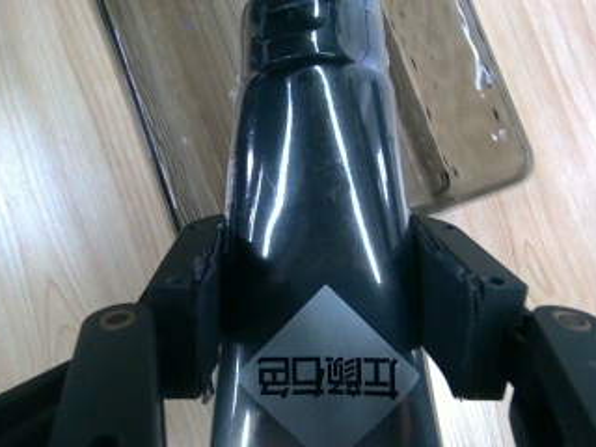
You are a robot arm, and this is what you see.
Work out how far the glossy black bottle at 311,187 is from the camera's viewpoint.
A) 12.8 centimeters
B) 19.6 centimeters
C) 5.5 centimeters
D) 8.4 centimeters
D
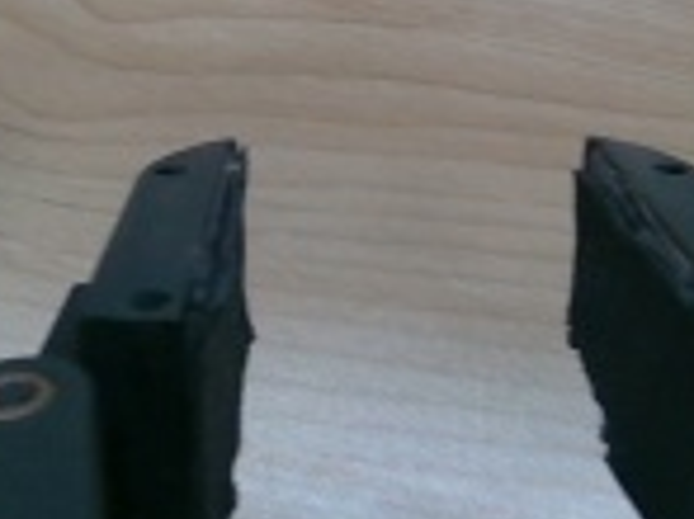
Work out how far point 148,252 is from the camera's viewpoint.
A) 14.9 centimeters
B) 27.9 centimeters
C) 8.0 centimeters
C
